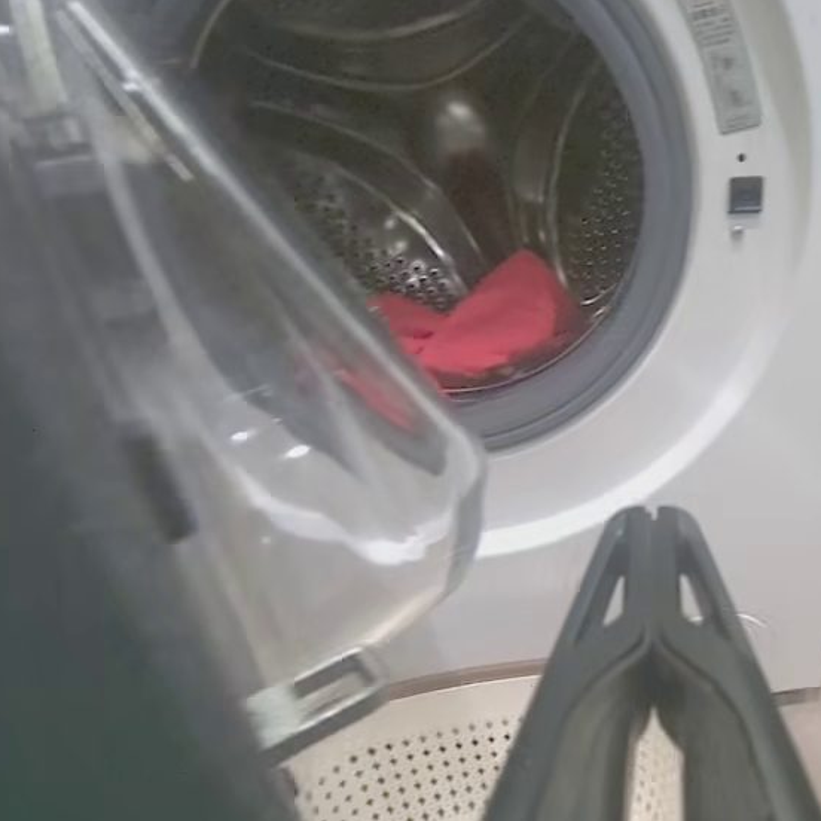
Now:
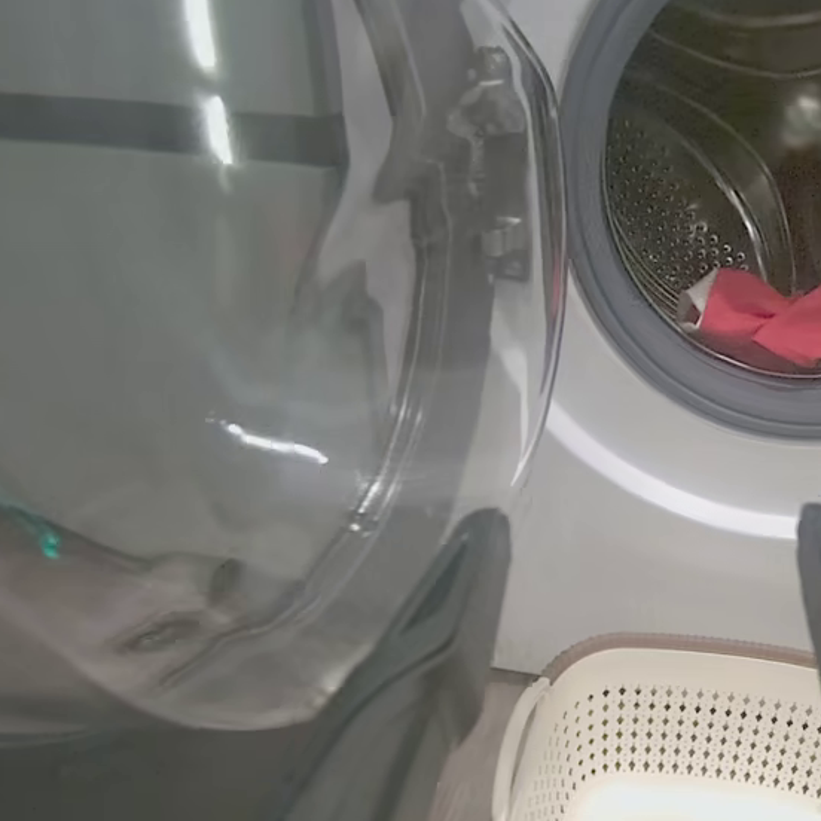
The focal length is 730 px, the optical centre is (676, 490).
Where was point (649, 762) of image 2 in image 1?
[427, 812]
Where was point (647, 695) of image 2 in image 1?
[401, 747]
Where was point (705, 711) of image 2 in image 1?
[467, 744]
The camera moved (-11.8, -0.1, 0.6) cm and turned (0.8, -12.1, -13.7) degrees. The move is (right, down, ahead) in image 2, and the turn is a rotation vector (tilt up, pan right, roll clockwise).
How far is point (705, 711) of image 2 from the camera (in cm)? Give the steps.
Same point in image 1: (467, 744)
Lens distortion: small
With the camera's turn undone = (467, 744) rotated by (-0.8, 12.1, 13.7) degrees = (572, 707)
Parallax in x = 572 - 705 = -133 px
Pixels from centre = 572 - 676 = -104 px
Depth = (focal length × move right - pixels from centre × move ahead) / parallax = (730 × (-11.8) - (-104) × 0.6) / (-133) = (-8614 - (-62.4)) / (-133) = -8551.6 / (-133) = 64.3 cm
